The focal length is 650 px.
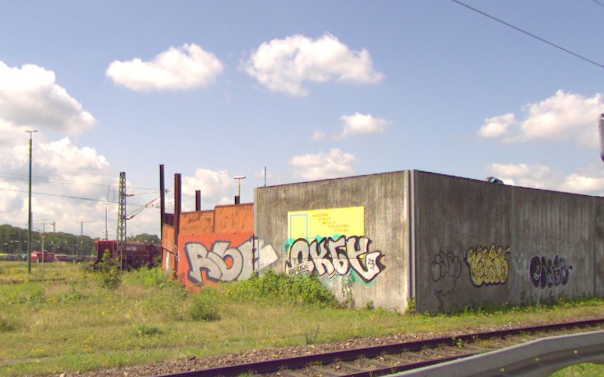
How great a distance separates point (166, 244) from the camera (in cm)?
2783

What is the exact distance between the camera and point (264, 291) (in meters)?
21.6

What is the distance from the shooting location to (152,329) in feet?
40.9

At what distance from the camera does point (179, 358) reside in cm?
1001

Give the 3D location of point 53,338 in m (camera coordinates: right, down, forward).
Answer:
(-4.70, 2.73, 11.57)

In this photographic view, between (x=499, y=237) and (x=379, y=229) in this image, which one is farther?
(x=499, y=237)

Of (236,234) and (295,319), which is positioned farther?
(236,234)

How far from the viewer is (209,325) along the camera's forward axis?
14.0 metres

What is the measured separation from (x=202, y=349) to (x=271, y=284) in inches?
437

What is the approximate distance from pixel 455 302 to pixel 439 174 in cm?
371

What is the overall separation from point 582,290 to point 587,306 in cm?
318

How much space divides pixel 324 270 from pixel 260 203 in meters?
3.55

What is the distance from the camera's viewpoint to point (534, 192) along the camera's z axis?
24499mm

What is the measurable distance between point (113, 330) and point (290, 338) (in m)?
3.54

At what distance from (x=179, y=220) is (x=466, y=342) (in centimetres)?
1544

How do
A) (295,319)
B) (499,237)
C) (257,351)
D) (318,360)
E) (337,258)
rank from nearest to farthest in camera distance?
(318,360)
(257,351)
(295,319)
(337,258)
(499,237)

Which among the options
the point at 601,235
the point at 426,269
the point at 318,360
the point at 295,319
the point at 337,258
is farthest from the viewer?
the point at 601,235

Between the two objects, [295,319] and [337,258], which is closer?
[295,319]

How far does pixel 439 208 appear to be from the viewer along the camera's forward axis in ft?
65.4

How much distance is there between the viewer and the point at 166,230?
28.0 metres

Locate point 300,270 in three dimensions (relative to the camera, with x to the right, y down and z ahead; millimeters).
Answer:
(-67, 2587, 21447)

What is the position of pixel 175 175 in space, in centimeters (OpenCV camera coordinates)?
(-516, -54, 2626)

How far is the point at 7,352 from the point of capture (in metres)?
9.98
